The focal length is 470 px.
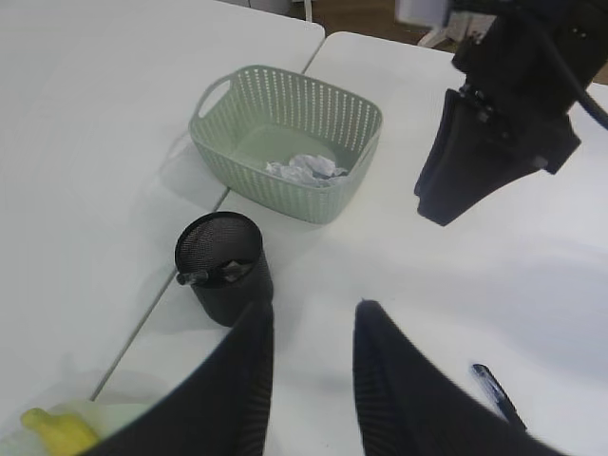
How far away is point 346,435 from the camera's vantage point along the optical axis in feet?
1.437

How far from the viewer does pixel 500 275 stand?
0.520 metres

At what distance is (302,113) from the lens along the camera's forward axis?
62.8cm

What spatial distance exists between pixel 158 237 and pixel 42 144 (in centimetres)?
25.2

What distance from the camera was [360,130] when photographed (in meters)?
0.591

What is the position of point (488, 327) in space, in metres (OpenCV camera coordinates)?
(0.191, 0.120, 0.488)

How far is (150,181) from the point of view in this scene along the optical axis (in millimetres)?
622

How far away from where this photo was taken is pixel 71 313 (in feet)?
1.717

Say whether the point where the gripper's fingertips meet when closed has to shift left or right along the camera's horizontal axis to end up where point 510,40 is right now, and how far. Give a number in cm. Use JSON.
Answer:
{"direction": "right", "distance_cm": 10.2}

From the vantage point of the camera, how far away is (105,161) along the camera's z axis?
64.7 centimetres

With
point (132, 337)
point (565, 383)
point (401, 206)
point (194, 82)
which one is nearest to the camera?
point (565, 383)

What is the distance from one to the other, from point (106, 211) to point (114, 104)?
0.197m

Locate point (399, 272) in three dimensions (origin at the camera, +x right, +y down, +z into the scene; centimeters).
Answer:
(10.7, 6.8, 52.8)

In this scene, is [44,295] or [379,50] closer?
[44,295]

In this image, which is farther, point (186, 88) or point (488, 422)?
point (186, 88)

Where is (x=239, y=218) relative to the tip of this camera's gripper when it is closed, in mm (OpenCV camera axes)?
(-66, -25, 341)

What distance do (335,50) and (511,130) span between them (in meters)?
0.548

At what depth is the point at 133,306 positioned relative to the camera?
524 mm

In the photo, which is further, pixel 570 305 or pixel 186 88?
pixel 186 88

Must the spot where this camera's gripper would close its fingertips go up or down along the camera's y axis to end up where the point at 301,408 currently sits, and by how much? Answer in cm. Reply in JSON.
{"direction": "down", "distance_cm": 15.8}

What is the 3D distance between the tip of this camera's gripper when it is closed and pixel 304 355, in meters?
0.379

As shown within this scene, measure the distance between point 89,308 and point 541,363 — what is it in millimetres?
479

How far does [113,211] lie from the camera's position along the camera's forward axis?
59.9 centimetres

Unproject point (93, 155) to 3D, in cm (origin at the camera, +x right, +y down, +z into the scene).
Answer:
(-29.4, -7.8, 65.5)

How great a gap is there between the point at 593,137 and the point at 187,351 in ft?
1.892

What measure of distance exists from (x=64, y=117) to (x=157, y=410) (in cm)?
73.2

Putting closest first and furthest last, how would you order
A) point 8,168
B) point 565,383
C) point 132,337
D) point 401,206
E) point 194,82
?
1. point 565,383
2. point 132,337
3. point 401,206
4. point 8,168
5. point 194,82
